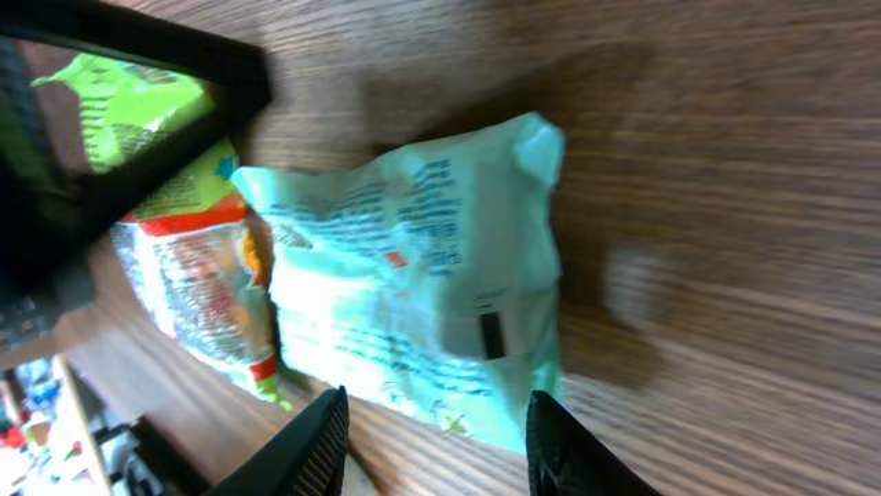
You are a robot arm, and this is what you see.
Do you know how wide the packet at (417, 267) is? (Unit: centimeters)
I'd put it at 7.1 cm.

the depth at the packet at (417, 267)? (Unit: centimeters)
Somewhere near 10.5 cm.

